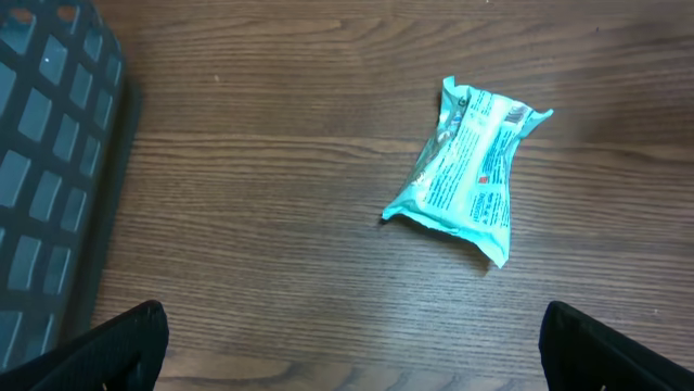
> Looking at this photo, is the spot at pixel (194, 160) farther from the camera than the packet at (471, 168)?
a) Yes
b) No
a
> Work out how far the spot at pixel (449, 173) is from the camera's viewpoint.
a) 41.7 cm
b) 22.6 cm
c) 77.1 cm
b
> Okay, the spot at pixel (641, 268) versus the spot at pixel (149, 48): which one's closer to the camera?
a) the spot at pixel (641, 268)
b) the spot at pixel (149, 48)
a
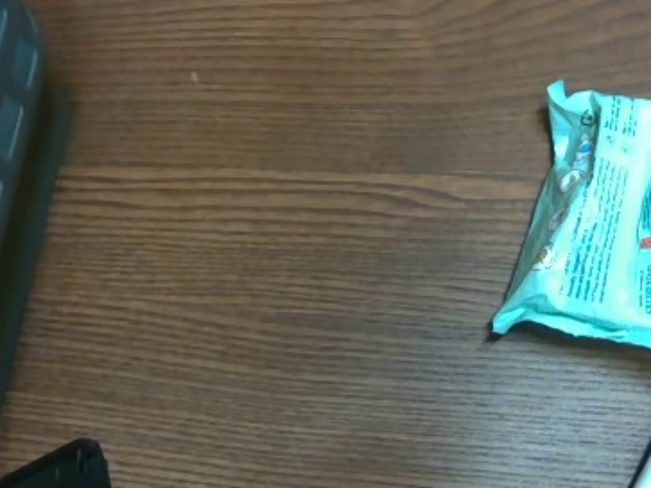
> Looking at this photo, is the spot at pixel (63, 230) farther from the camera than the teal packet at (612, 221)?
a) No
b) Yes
b
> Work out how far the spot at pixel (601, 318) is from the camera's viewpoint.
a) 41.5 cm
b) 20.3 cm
b
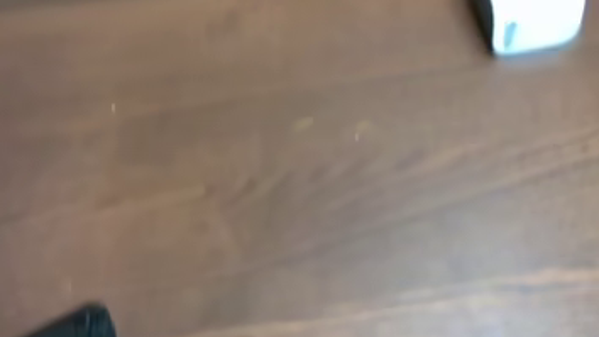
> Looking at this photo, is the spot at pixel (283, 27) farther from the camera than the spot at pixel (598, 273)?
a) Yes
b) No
a
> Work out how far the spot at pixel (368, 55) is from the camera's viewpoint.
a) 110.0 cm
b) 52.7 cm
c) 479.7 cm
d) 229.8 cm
b
